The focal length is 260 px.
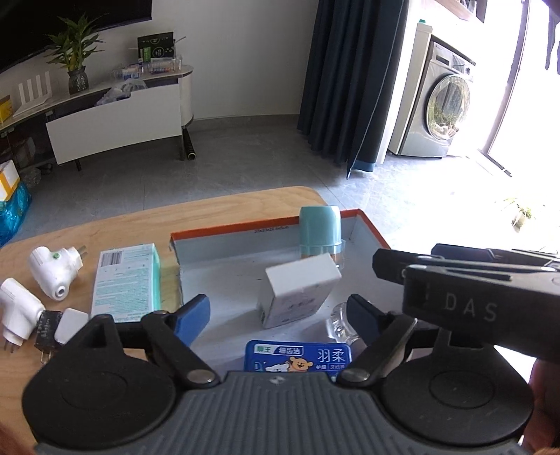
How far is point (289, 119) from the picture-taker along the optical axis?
5.308 feet

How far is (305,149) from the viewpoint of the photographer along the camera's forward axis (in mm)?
1403

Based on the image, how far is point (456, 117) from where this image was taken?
4.713 feet

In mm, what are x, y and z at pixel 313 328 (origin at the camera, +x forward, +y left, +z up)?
(250, -34, -88)

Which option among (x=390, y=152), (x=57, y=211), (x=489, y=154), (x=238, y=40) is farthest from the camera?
(x=489, y=154)

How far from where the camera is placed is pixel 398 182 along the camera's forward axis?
4.247 ft

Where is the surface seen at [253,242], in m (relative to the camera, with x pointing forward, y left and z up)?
(0.296, 0.029, -0.002)

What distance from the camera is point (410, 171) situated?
1415mm

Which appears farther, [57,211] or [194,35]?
[194,35]

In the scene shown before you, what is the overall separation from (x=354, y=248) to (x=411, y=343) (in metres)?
0.256

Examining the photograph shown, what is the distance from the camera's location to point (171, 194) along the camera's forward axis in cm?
100.9

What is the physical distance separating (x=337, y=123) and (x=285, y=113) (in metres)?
0.539

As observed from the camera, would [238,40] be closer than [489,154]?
Yes

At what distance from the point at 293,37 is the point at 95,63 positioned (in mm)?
1129

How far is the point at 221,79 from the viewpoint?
1287 mm

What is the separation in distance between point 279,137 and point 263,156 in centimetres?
28.2

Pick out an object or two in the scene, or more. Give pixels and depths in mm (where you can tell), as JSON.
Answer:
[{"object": "orange-rimmed box", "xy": [368, 224], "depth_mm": 309}, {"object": "white charger box", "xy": [298, 291]}, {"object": "small white charger", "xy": [70, 326], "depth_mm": 184}, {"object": "blue floss packet", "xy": [299, 357], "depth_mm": 195}, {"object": "teal carton", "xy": [124, 284], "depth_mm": 227}, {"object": "table", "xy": [105, 228], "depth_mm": 316}]

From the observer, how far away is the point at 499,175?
1646mm
